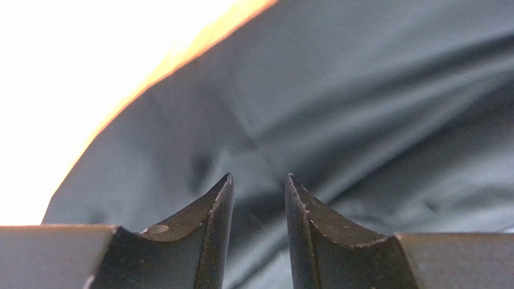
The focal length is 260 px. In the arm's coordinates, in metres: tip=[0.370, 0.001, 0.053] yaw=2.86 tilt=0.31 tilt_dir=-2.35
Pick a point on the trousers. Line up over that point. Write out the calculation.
Trousers: at (362, 120)
Going straight down, the gripper lands at: (251, 141)
Gap right in the image: about 0.077 m
Gap up in the image: about 0.014 m
Image right, in the arm's axes = (cos(yaw), sin(yaw)) = (cos(2.86), sin(2.86)) = (-0.961, 0.278)
Image up, in the arm's axes = (-sin(yaw), cos(yaw)) = (-0.278, -0.961)
Move = gap right * image right + gap up * image up = 0.077 * (-0.961, 0.278) + 0.014 * (-0.278, -0.961) = (-0.078, 0.008) m
Target = tip + move = (0.370, 0.001) + (-0.078, 0.008) = (0.292, 0.009) m
Length of the move = sqrt((-0.078)^2 + 0.008^2) = 0.078 m
Already lined up (within 0.02 m)? 0.078 >= 0.02, so no
